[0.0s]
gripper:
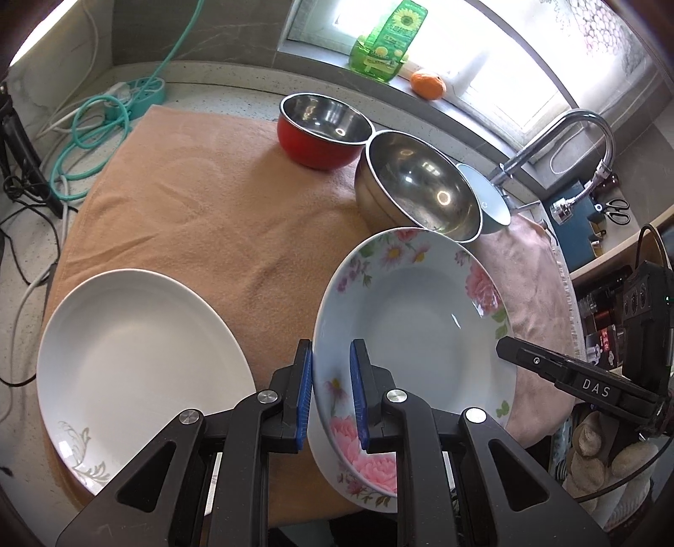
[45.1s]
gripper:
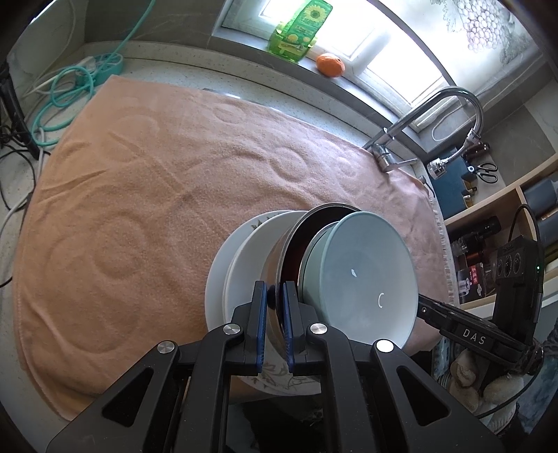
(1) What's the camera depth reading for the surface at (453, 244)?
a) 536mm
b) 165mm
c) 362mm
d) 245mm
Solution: a)
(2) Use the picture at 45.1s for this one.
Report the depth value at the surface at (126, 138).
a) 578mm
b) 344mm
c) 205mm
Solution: c)
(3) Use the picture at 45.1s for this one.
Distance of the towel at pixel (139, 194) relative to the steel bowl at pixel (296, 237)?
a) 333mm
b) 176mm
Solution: b)
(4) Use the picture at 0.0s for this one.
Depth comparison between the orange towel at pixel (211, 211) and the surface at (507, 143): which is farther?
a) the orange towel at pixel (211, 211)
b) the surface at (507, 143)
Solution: b)
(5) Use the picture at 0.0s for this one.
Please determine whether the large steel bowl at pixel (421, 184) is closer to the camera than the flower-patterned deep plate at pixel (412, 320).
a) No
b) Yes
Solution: a)
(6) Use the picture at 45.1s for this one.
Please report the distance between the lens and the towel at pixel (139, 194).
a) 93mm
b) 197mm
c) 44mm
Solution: b)
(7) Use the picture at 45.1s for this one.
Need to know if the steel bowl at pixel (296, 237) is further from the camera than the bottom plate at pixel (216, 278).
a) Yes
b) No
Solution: b)
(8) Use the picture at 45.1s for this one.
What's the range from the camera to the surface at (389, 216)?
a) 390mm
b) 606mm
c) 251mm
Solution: a)
